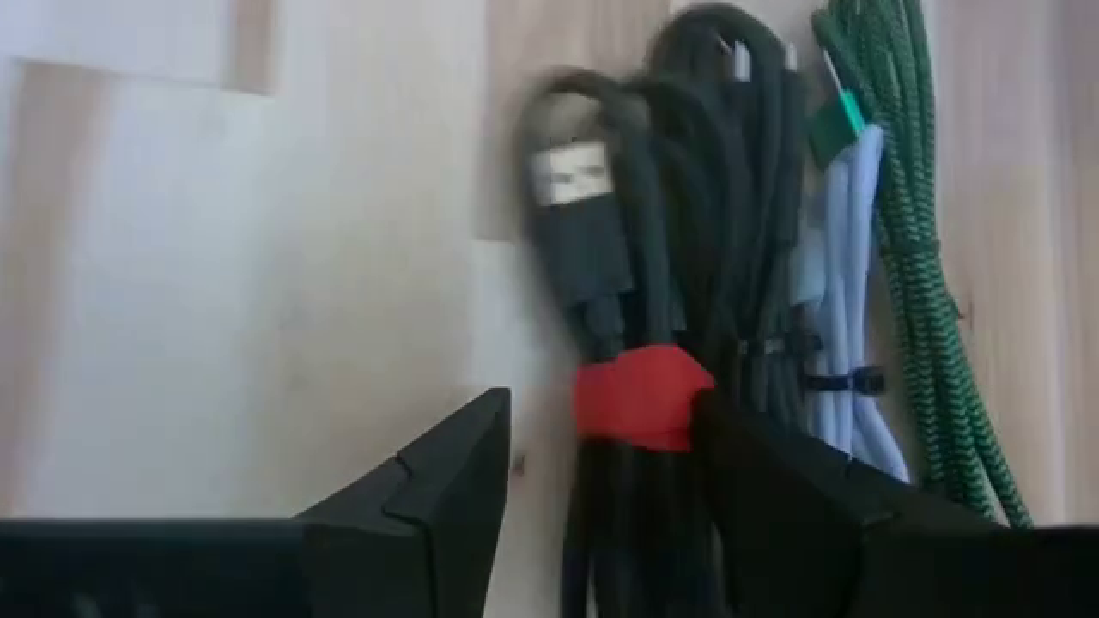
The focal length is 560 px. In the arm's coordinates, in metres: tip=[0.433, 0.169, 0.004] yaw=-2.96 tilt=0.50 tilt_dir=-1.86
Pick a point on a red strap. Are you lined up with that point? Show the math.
Red strap: at (636, 392)
Where the gripper would land: (604, 407)
Gap right in the image ≈ 0.003 m
Gap up in the image ≈ 0.004 m
Image right, in the arm's axes = (cos(yaw), sin(yaw)) = (cos(-2.96), sin(-2.96)) = (-0.984, -0.181)
Image up, in the arm's axes = (-sin(yaw), cos(yaw)) = (0.181, -0.984)
Move = gap right × image right + gap up × image up = 0.003 × (-0.984, -0.181) + 0.004 × (0.181, -0.984) = (-0.002, -0.004) m
New position = tip + move = (0.433, 0.169) + (-0.002, -0.004) = (0.431, 0.165) m
Length of the move = √((-0.002)² + (-0.004)²) = 0.004 m
Lined up (within 0.02 m)? 0.004 < 0.02, so yes
